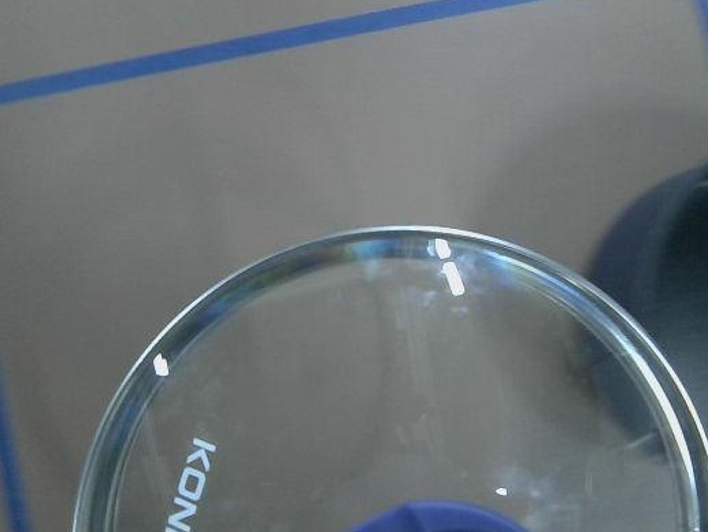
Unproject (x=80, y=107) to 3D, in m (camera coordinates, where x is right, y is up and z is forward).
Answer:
(-0.140, 0.081, 0.328)

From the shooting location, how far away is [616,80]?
12.93 inches

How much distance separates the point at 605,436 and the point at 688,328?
12.6cm

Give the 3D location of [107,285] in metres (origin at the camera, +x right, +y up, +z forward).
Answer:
(-0.124, -0.010, 0.324)

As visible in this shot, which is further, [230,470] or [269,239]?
[269,239]

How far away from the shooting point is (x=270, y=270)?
0.202m

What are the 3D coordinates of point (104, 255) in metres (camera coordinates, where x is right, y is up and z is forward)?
(-0.126, 0.005, 0.324)

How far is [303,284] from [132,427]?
0.068 metres

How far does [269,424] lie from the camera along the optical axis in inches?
8.56

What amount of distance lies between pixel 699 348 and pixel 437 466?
16.7 centimetres

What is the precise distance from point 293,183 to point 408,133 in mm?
65

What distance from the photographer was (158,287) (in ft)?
1.062

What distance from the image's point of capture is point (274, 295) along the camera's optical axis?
209 mm

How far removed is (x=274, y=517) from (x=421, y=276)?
93mm

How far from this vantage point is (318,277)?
21.0 cm

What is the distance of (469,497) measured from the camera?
22.6 cm

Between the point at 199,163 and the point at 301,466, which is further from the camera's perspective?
the point at 199,163

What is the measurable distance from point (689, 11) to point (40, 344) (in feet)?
1.238

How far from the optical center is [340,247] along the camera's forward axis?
0.202 m

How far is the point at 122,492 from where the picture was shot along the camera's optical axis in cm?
19.7

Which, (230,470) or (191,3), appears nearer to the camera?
(230,470)
